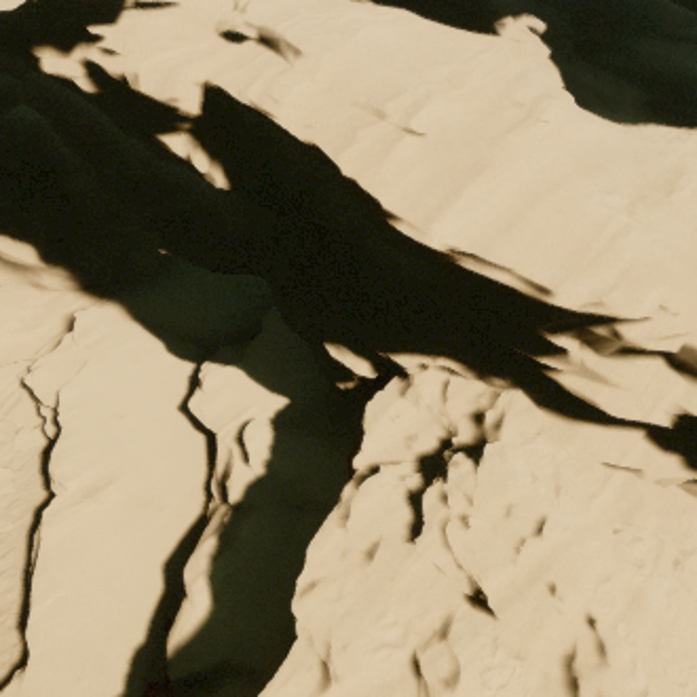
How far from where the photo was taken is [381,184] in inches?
413

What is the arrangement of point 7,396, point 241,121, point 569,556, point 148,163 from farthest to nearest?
point 7,396 > point 148,163 > point 241,121 > point 569,556

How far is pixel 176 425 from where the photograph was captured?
18083mm

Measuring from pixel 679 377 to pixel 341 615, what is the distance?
21.5 feet

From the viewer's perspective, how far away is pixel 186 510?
16.1m

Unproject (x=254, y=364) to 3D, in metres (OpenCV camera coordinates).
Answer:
(-2.69, 0.37, 19.04)

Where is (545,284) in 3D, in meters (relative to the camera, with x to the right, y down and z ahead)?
(2.92, -1.01, 10.18)

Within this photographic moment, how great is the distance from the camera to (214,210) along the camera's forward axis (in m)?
15.2

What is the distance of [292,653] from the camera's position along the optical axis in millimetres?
10258

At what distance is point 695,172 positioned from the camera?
12.2 m

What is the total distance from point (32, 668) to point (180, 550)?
140 inches

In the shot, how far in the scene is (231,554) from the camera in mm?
14091

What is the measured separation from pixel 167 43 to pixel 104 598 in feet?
36.1

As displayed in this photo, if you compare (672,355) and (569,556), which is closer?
(569,556)

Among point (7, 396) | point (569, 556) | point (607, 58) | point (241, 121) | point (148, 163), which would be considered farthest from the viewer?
point (7, 396)

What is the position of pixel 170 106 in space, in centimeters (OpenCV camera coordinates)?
(-323, -439, 1168)

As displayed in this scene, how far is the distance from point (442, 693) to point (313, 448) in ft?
24.8

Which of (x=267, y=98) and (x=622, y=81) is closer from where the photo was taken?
(x=267, y=98)

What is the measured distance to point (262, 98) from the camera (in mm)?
10795

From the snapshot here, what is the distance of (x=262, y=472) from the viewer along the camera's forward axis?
15834 millimetres

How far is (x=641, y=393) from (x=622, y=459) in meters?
1.34

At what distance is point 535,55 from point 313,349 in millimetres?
8461

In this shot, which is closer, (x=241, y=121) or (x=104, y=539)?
(x=241, y=121)
